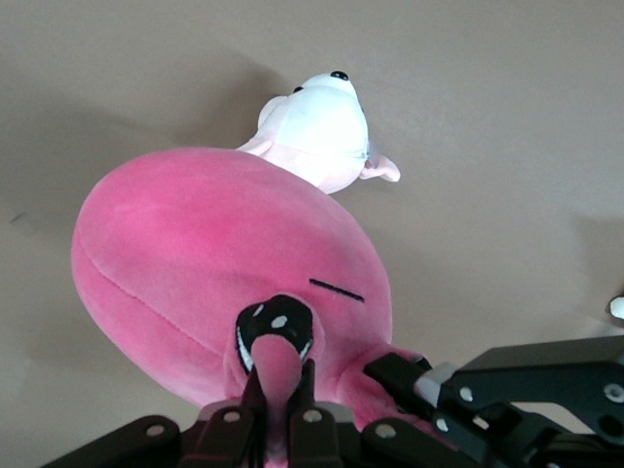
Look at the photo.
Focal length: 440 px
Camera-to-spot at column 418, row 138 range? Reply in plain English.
Its depth is about 56.9 centimetres.
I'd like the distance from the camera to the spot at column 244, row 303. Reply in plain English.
Around 17.5 centimetres.
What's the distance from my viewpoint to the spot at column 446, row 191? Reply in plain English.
Roughly 60.8 centimetres.
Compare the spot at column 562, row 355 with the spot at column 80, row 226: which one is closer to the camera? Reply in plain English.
The spot at column 562, row 355 is closer to the camera.
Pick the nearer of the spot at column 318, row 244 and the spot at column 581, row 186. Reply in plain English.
That's the spot at column 318, row 244.
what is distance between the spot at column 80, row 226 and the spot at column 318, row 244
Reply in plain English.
That's roughly 11.0 centimetres.
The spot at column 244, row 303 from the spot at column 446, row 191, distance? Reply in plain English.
It's about 49.1 centimetres.
